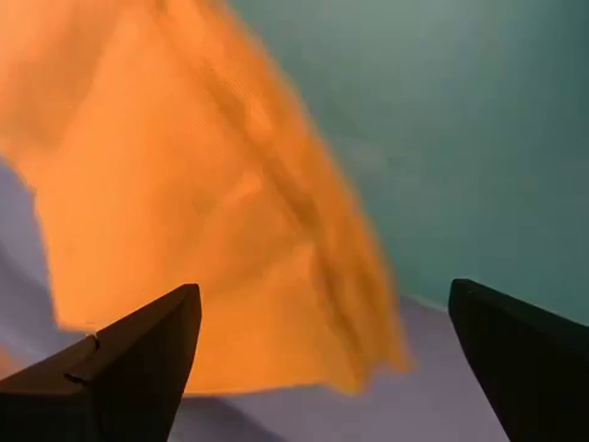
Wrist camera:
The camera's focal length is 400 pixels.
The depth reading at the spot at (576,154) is 4.8 in.
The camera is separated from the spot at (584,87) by 4.7 in.
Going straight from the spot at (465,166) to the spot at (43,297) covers 6.8 in.
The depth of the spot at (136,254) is 5.2 in.
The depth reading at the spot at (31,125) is 5.5 in.
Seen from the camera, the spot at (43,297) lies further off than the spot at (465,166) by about 1.4 in.
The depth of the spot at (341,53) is 5.3 in.
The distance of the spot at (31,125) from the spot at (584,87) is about 7.2 in.
